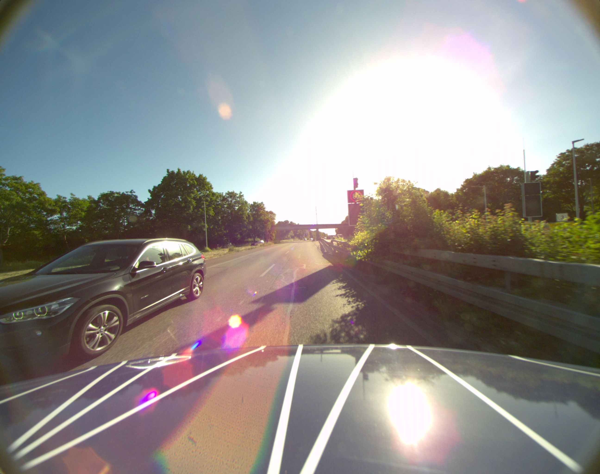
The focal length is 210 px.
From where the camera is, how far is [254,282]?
8006mm

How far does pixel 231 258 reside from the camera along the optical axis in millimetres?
18362

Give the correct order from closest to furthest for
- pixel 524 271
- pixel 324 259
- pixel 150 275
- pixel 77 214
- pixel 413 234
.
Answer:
pixel 524 271 < pixel 150 275 < pixel 413 234 < pixel 324 259 < pixel 77 214

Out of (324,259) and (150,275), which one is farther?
(324,259)

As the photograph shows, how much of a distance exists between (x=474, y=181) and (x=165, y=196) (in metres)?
72.0

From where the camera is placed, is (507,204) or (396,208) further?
(507,204)

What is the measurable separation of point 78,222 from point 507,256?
5572 centimetres

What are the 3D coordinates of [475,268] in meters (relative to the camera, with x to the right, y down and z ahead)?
(2.64, 0.44, 3.19)

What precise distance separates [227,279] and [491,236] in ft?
27.7

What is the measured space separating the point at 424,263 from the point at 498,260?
5.12 feet

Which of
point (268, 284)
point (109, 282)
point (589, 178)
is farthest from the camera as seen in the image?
point (589, 178)

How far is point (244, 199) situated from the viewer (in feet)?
182

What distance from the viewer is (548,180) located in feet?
147

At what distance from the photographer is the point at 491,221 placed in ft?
11.4

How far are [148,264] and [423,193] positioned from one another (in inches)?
312

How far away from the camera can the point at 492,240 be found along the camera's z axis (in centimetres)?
325

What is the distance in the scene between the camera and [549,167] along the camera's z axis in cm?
5085

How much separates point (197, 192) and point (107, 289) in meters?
42.6

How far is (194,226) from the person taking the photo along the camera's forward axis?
4426cm

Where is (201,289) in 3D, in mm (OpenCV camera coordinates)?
(-2739, 1371, 5756)

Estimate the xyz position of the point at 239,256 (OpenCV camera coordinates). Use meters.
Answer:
(-5.88, 1.61, 19.97)

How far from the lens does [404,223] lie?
5703 mm

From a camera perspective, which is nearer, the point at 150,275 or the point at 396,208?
the point at 150,275
